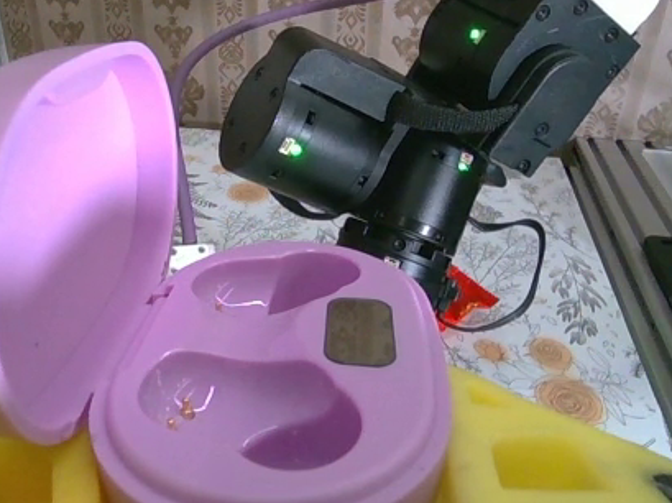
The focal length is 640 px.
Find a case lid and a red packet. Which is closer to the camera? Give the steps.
Case lid: pixel (40, 211), depth ~ 7.7 cm
Red packet: pixel (470, 298), depth ~ 44.9 cm
Depths: 7.7 < 44.9
Answer: case lid
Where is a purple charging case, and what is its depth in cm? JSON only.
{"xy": [258, 395], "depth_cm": 7.4}
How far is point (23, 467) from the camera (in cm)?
6.8
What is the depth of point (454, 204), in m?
0.295
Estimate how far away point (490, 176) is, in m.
0.316
